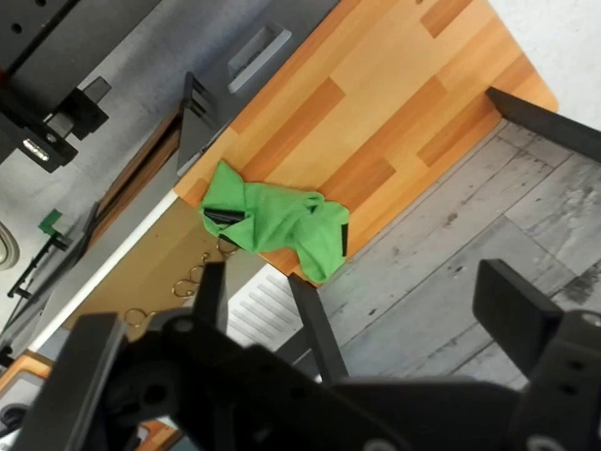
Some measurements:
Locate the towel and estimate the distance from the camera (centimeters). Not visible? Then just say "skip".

[280, 215], 55.4 cm

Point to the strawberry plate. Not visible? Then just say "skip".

skip

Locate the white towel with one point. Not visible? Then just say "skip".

skip

